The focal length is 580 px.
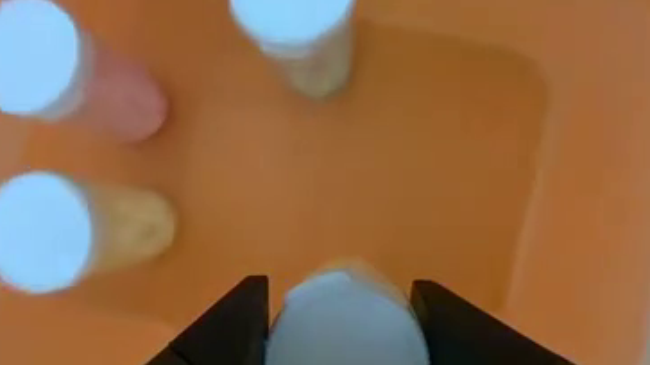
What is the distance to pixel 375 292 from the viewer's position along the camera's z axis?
0.297ft

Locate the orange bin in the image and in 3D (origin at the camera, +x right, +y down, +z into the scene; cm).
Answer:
(573, 95), at (7.4, -2.6, 17.8)

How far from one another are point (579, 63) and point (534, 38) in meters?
0.015

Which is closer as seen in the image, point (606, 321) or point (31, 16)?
point (31, 16)

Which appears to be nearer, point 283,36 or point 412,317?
point 412,317

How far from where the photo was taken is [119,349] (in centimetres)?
18.4

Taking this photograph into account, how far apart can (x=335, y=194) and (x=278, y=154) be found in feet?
0.072

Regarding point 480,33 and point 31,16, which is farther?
point 480,33

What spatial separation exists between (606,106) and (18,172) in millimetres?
189

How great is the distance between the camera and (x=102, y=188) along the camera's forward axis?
138 millimetres

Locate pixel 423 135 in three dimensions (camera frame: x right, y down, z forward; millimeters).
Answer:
(30, -14, 181)

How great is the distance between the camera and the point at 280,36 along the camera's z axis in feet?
0.406

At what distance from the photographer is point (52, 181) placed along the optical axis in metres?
0.123

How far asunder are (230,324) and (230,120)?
0.113 m

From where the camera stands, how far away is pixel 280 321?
9.0 cm

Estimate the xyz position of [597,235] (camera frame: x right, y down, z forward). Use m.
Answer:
(0.080, 0.016, 0.175)

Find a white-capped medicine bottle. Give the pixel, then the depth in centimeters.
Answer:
(344,364), 9.0 centimeters

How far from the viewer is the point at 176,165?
0.186 m

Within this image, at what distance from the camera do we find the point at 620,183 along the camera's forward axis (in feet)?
0.575
